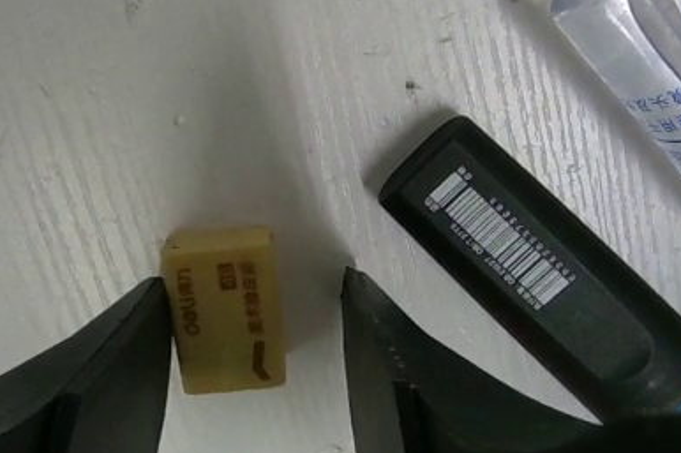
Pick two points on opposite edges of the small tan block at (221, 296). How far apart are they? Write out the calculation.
True span ≈ 3.3 cm
Endpoints: (214, 229), (233, 390)
Apparent span = √((233 − 214)² + (390 − 229)²) = 162 px
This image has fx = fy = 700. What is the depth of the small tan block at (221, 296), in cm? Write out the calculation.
Distance = focal length × true span / apparent span = 700 × 3.3 / 162 = 14.3 cm
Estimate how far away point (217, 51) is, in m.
0.136
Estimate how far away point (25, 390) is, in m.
0.085
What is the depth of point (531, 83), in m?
0.136
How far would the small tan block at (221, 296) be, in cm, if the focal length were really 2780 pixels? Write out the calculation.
Distance = focal length × true span / apparent span = 2780 × 3.3 / 162 = 56.6 cm
